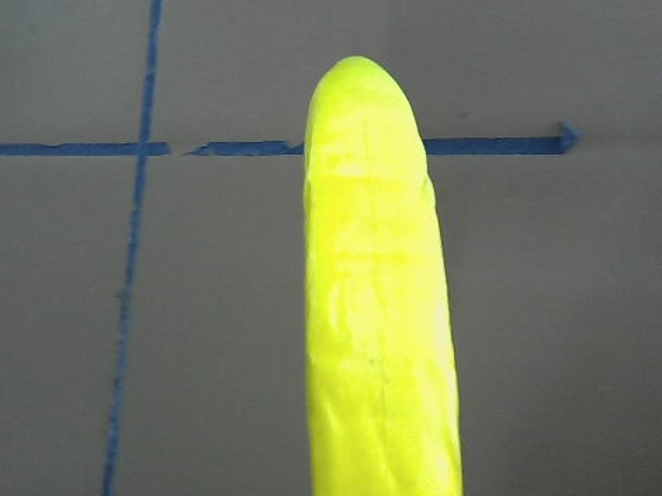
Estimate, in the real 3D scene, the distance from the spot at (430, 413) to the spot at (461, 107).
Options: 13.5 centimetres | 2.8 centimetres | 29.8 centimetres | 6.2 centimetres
29.8 centimetres
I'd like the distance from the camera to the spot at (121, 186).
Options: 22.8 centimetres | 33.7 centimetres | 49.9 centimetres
49.9 centimetres
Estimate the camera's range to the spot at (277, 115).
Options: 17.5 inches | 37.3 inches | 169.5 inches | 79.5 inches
17.5 inches
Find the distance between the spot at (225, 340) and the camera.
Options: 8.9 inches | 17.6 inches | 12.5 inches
17.6 inches
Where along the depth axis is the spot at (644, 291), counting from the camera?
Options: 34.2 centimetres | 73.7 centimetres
34.2 centimetres
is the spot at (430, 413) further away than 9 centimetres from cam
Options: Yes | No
Yes
